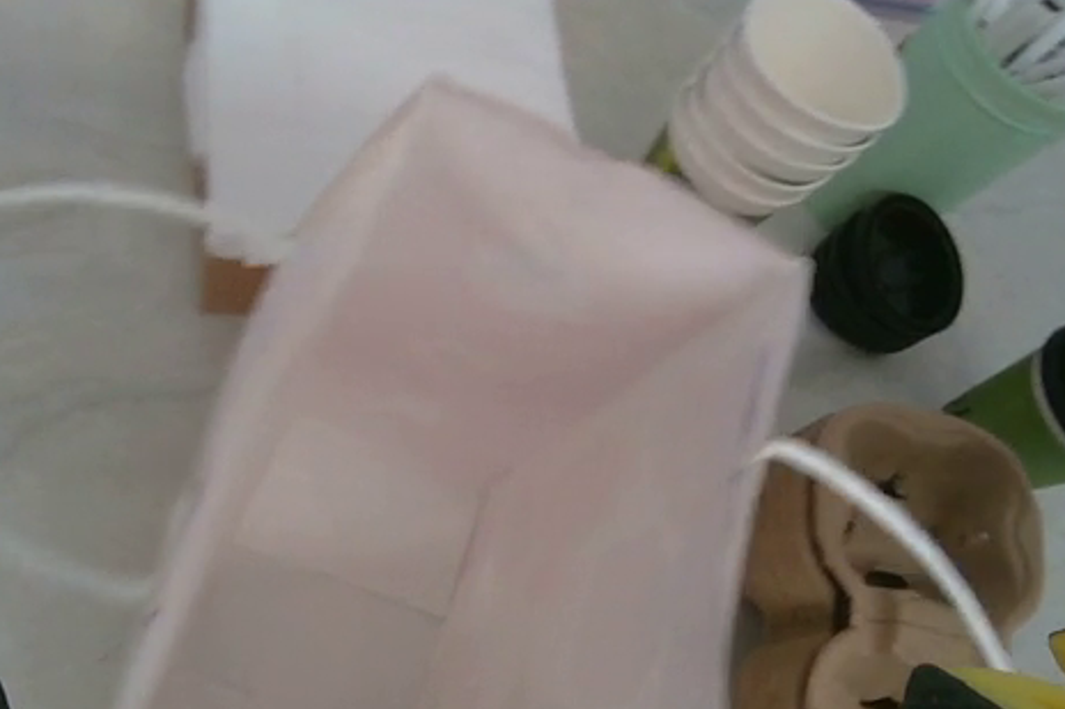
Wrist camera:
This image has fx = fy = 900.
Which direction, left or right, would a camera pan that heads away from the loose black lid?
left
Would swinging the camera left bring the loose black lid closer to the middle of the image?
no
